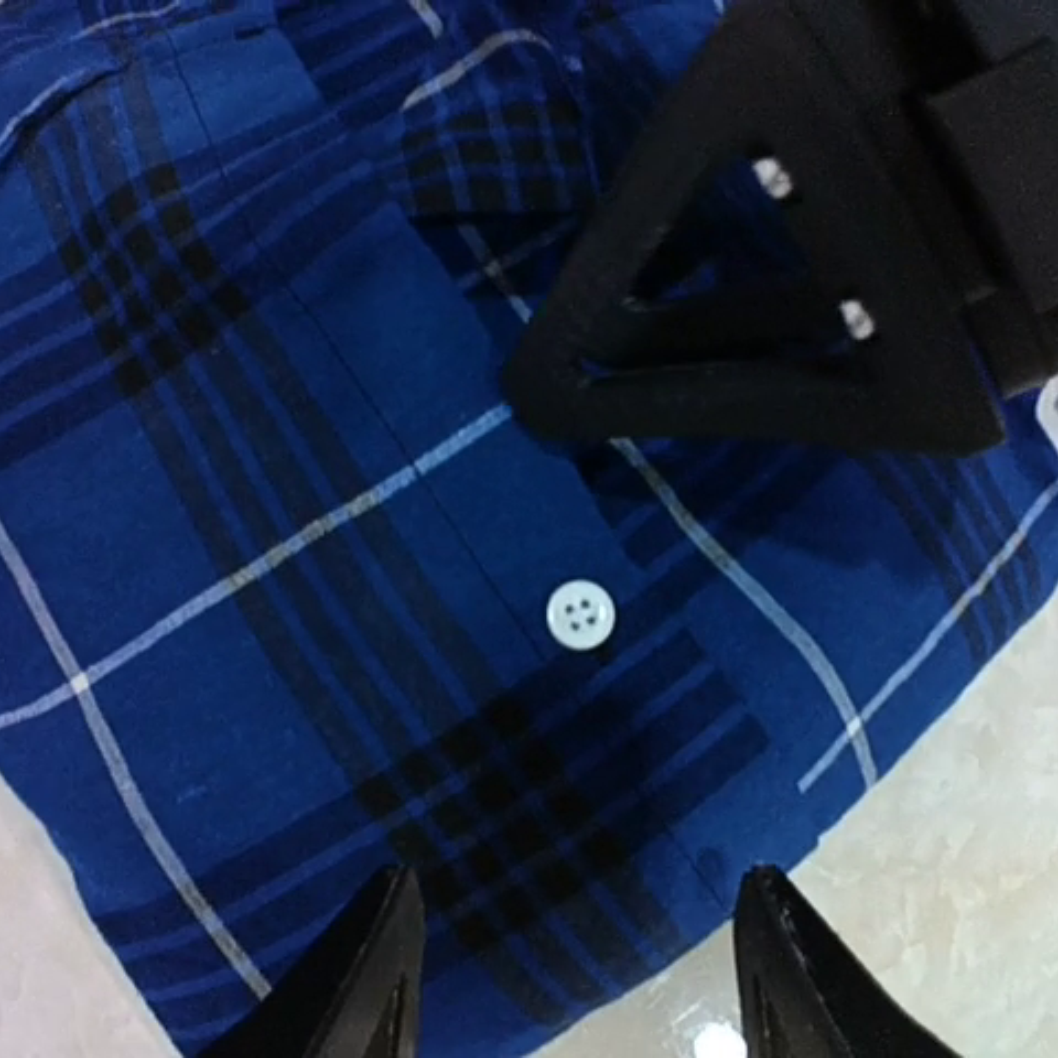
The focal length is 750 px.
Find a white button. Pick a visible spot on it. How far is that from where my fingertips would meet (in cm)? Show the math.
Where the fingertips would meet: at (579, 905), depth ~ 9.3 cm
White button: at (578, 607), depth ~ 13.6 cm
Ahead = object depth - fingertip depth = 13.6 - 9.3 = 4.3 cm
Right of the fingertips ~ 0.0 cm
Down from the fingertips ~ -3.6 cm
Straight-line distance = sqrt(ahead**2 + right**2 + down**2) = sqrt(4.3**2 + 0.0**2 + (-3.6)**2) = 5.6 cm
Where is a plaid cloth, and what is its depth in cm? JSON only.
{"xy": [232, 545], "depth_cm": 12.9}
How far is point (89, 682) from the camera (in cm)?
11.9
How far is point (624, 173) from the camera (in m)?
0.095
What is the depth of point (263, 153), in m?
0.134
